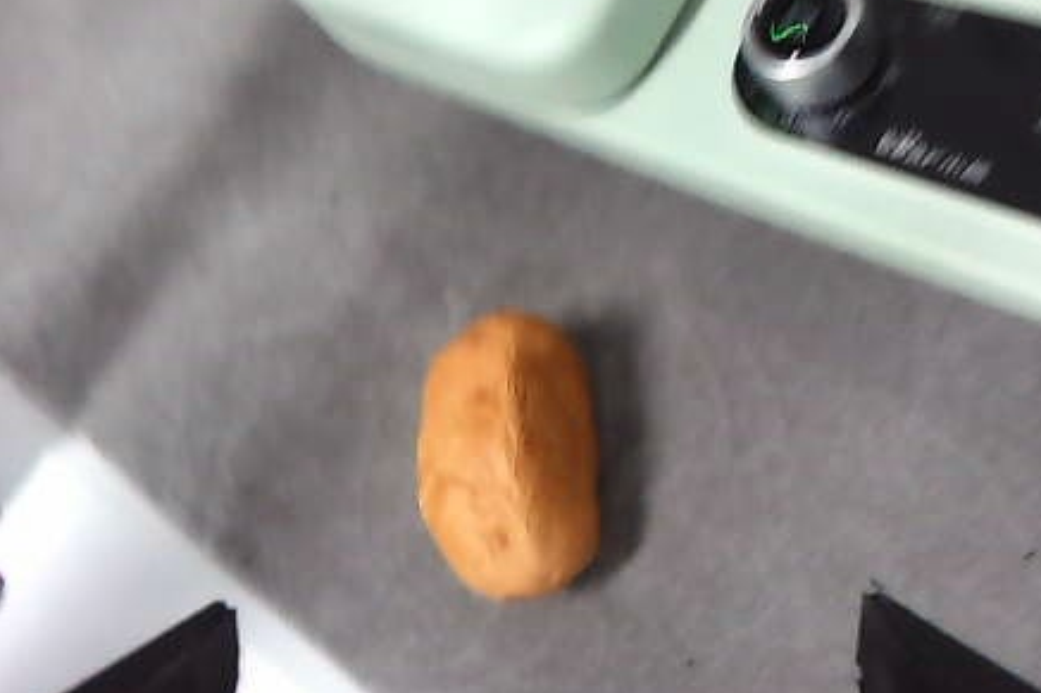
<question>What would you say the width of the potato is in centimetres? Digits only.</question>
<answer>5.9</answer>
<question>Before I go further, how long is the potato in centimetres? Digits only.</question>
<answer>9.2</answer>
